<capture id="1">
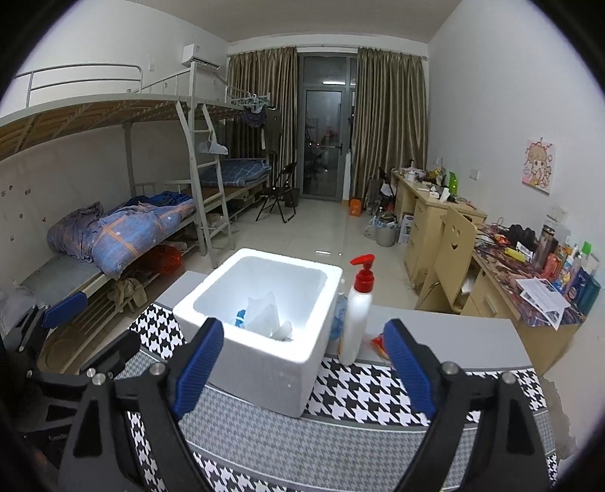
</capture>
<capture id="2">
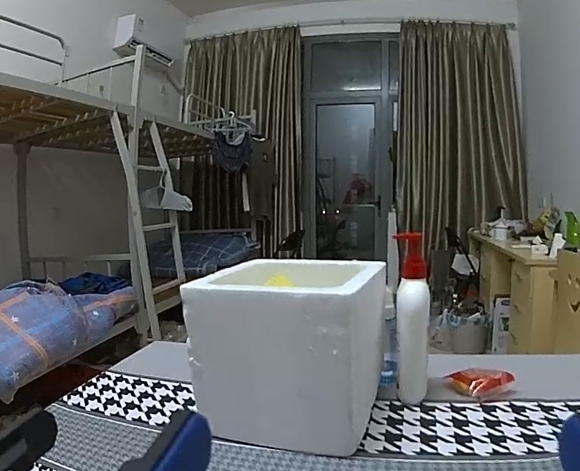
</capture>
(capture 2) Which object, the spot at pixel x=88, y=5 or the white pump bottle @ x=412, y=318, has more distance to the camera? The spot at pixel x=88, y=5 is more distant.
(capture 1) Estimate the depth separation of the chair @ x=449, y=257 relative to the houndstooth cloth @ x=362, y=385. My estimate is 70 cm.
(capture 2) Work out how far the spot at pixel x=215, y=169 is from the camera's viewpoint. 428 cm, roughly.
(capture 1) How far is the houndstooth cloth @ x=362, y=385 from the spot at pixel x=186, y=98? It comes to 209 cm.
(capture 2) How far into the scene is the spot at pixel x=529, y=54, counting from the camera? It's 319 cm away.
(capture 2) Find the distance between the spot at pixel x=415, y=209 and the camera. Roughly 379 cm.
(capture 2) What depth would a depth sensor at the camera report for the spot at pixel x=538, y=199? I'd estimate 310 cm.
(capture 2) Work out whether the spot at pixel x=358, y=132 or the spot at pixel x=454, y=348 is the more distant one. It would be the spot at pixel x=358, y=132.
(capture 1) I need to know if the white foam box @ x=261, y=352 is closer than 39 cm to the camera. yes
